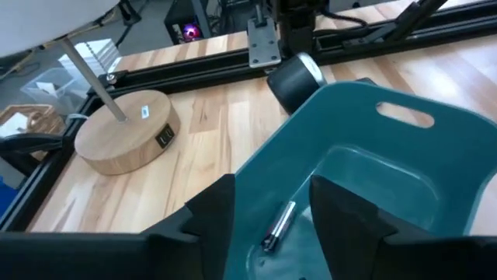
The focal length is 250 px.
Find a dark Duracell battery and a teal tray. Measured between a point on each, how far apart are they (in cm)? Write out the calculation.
Dark Duracell battery: pixel (276, 232), depth ≈ 21.9 cm
Teal tray: pixel (418, 169), depth ≈ 23.4 cm
Offset in the image plane ≈ 14.4 cm
Depth offset = 23.4 - 21.9 = 1.5 cm
Distance = √(offset in the image plane² + depth offset²) = √(14.4² + 1.5²) = 14.5 cm
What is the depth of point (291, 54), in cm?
38.8
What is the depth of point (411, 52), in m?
0.375
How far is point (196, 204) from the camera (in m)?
0.075
